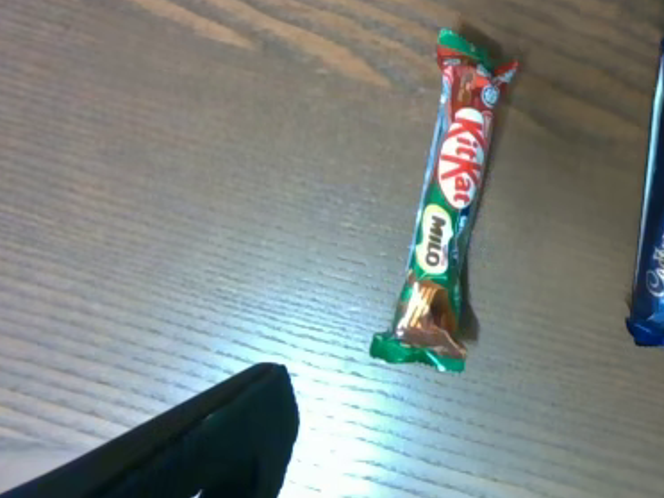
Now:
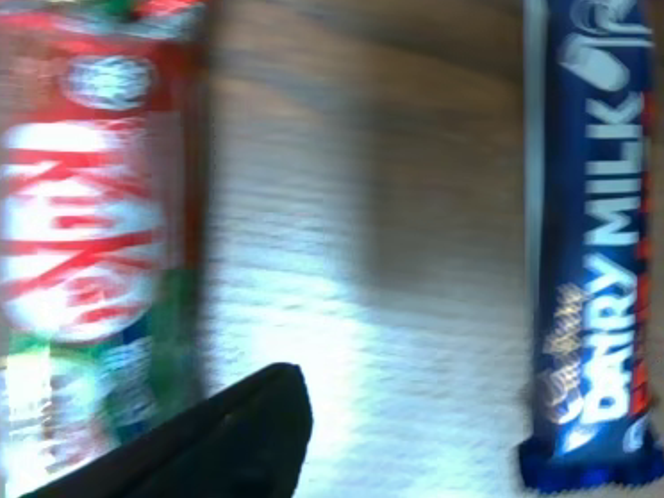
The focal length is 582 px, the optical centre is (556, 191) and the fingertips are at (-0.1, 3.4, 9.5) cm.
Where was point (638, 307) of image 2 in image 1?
out of view
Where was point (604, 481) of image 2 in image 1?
out of view
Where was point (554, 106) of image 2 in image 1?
out of view
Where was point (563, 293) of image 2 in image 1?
out of view
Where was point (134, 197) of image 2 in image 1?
[481, 147]
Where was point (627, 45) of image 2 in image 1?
out of view
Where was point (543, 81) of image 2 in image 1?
[660, 124]
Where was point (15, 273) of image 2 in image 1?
[437, 169]
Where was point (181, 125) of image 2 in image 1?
[494, 122]
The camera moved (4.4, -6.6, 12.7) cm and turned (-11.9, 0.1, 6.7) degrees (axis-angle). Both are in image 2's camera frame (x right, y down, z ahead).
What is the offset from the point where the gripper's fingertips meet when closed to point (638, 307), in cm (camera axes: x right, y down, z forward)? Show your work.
Match in image 1: out of view, so can't triangulate
Depth by eye ≈ 12.7 cm
Right of the camera = (x − centre x) × depth ÷ focal length = (638 − 556) × 12.7 ÷ 582 = 1.8 cm
Down from the camera = (y − centre y) × depth ÷ focal length = (307 − 191) × 12.7 ÷ 582 = 2.5 cm
From the fingertips = (right, down, depth) − fingertips = (1.8, 2.5, 12.7) − (-0.1, 3.4, 9.5) = (1.9, -0.9, 3.2) cm
Between the fingers? no
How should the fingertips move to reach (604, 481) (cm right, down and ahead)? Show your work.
Match in image 1: out of view, so can't triangulate
Depth by eye ≈ 14.0 cm
Right of the camera = (x − centre x) × depth ÷ focal length = (604 − 556) × 14.0 ÷ 582 = 1.2 cm
Down from the camera = (y − centre y) × depth ÷ focal length = (481 − 191) × 14.0 ÷ 582 = 7.0 cm
From the fingertips = (right, down, depth) − fingertips = (1.2, 7.0, 14.0) − (-0.1, 3.4, 9.5) = (1.3, 3.6, 4.5) cm
Between the fingers? no
